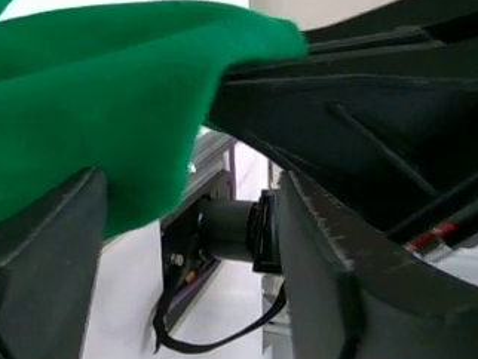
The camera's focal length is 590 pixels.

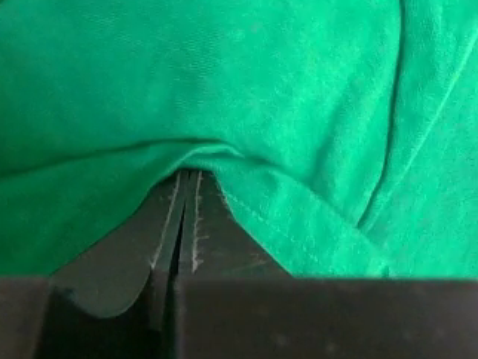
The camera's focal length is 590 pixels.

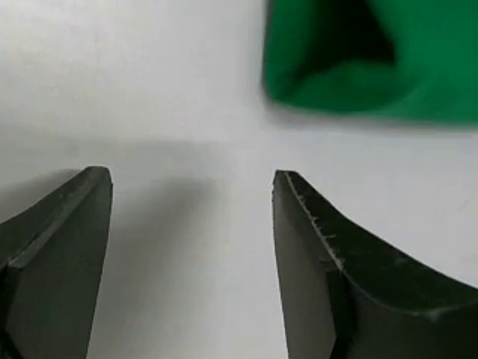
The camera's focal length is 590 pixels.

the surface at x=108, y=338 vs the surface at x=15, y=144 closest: The surface at x=15, y=144
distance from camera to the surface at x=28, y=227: 10.1 cm
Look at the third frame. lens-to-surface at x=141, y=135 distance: 15.7 cm
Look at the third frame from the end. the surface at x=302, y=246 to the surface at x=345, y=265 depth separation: 2.2 cm
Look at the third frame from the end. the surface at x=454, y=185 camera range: 17.2 cm
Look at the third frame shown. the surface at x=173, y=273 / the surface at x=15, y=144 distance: 6.3 cm
